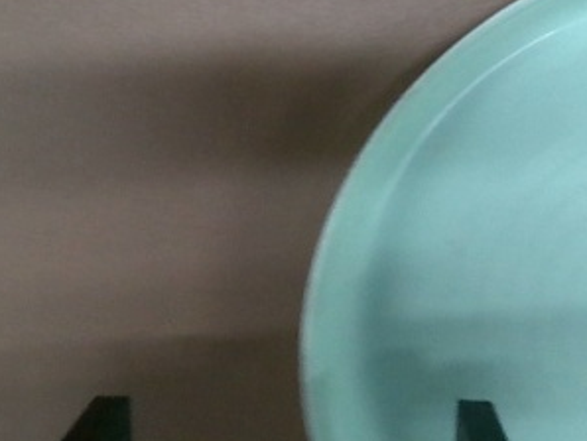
Question: What is the depth value of the surface at (195, 298)?
Answer: 7.6 inches.

Question: Give me the range from the camera to the surface at (132, 258).
Answer: 7.5 inches.

Question: Let me know the depth of the surface at (422, 233).
Answer: 7.2 inches.

Question: How far is the surface at (87, 62) away from the surface at (132, 258)?
Answer: 1.9 inches.

